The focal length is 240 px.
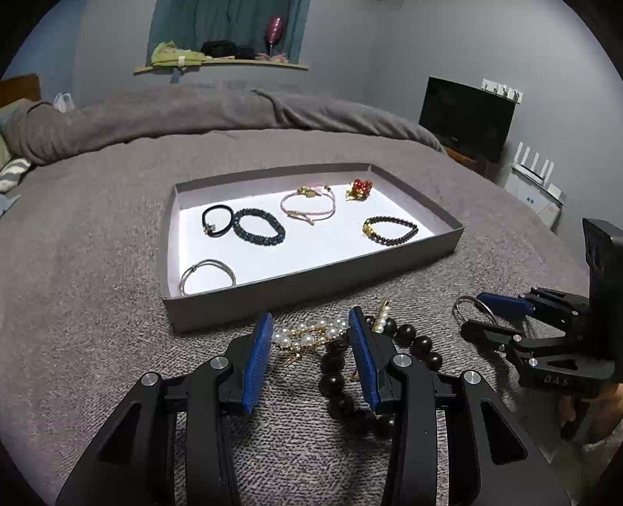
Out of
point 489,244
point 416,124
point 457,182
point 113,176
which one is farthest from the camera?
point 416,124

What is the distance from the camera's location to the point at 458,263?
0.23 m

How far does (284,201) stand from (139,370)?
0.25 meters

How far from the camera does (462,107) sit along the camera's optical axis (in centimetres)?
116.5

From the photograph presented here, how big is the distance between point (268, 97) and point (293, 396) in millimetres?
792

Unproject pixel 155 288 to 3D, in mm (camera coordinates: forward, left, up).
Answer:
(167, 128, -29)

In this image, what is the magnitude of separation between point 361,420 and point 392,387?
0.06 m

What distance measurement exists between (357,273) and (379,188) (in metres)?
0.22

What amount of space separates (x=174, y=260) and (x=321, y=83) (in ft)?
8.40

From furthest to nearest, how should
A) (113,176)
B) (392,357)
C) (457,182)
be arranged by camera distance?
1. (457,182)
2. (113,176)
3. (392,357)

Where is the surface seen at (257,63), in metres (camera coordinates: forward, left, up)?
(1.677, 0.499, 1.744)

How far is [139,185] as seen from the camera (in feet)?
1.01

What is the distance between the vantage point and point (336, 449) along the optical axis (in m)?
0.09

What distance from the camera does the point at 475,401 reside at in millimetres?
52

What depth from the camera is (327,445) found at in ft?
0.31

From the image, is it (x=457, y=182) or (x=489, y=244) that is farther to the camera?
(x=457, y=182)

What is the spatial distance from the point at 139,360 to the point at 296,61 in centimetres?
256.1

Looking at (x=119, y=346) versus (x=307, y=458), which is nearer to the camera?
(x=307, y=458)

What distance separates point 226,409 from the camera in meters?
0.06

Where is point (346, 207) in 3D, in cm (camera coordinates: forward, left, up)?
(30.4, -4.5, 5.9)

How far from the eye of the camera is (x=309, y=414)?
110mm

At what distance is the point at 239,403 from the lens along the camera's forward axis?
0.201 feet

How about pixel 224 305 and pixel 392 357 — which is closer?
pixel 392 357
